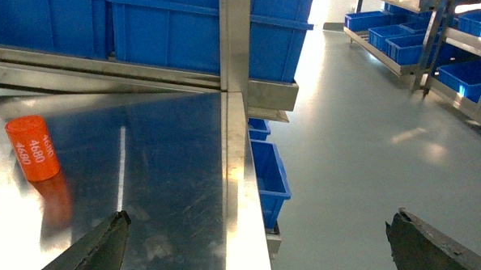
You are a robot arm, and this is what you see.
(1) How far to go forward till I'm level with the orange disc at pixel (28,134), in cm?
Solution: 29.9
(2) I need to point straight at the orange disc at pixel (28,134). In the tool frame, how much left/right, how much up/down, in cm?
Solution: left: 27.8 and down: 12.9
